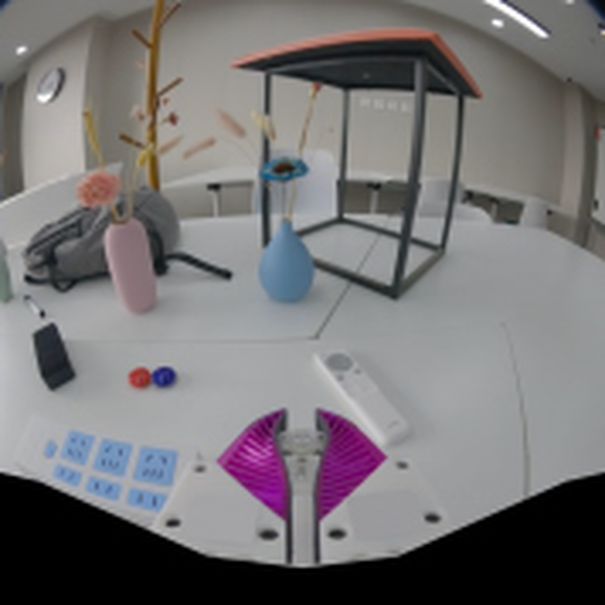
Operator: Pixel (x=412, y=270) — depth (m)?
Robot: It's 0.614 metres away.
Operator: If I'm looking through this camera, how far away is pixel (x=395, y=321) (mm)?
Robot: Pixel (x=395, y=321) sits about 459 millimetres away.
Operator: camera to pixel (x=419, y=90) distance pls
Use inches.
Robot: About 12.8 inches.
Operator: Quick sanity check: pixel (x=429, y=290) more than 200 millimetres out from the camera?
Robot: yep
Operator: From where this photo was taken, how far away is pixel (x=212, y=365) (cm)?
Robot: Somewhere near 36.2 centimetres.
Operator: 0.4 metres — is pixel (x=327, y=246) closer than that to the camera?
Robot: nope
